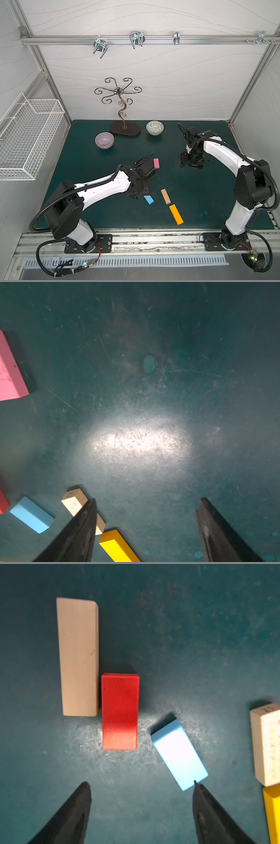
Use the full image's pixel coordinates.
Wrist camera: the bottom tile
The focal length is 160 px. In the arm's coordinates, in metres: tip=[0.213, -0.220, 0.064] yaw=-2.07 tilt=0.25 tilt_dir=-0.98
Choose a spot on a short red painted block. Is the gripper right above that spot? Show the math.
Short red painted block: at (120, 711)
Where the gripper would land: (134, 747)
Error right in the picture ≈ -0.011 m
Error up in the picture ≈ 0.037 m
Picture right, in the arm's axes = (cos(yaw), sin(yaw)) = (cos(-2.07), sin(-2.07)) = (-0.479, -0.878)
Picture up, in the arm's axes = (-sin(yaw), cos(yaw)) = (0.878, -0.479)
Move = error right × picture right + error up × picture up = -0.011 × (-0.479, -0.878) + 0.037 × (0.878, -0.479) = (0.038, -0.008) m
Goal = tip + move = (0.213, -0.220) + (0.038, -0.008) = (0.251, -0.228) m
Distance to move = √(0.038² + (-0.008)²) = 0.039 m
Lined up (within 0.02 m)? 0.039 ≥ 0.02, so no
